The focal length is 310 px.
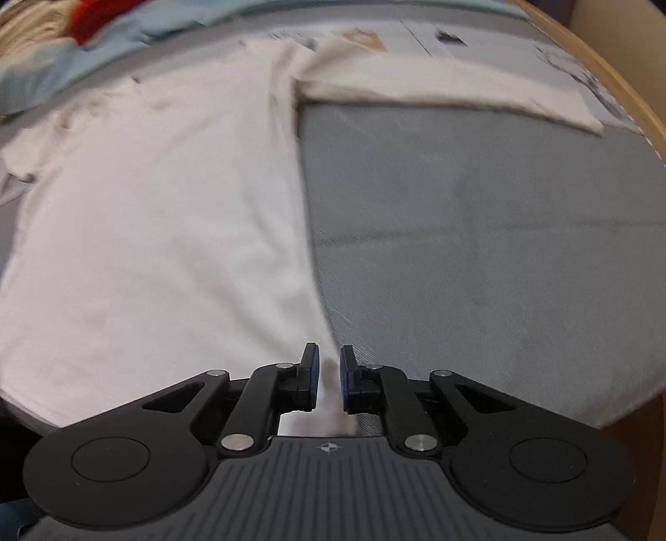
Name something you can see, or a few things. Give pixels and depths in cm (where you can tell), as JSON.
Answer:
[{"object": "patterned sheet", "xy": [416, 40], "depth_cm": 41.3}, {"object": "pale blue cloth", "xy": [104, 42]}]

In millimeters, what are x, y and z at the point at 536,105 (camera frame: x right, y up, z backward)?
(302, 254, -328)

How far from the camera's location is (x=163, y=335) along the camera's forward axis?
0.219 metres

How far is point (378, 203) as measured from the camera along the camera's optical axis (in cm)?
26.0

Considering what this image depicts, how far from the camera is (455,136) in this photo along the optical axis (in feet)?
0.971

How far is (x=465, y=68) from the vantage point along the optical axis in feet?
1.206

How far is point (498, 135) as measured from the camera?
0.297m

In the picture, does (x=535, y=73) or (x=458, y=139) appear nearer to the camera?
(x=458, y=139)

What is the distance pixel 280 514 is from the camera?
0.039m

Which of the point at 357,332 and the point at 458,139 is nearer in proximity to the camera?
the point at 357,332

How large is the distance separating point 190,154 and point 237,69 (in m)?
0.209

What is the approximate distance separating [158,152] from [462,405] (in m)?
0.388

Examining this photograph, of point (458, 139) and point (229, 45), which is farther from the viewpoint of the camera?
point (229, 45)

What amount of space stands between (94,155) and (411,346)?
1.569ft

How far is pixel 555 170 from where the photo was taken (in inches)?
10.77

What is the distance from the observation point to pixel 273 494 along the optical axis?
4.3 centimetres

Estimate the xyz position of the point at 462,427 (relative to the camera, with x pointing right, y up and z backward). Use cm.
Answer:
(3.1, -3.4, -6.2)

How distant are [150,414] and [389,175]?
267 mm
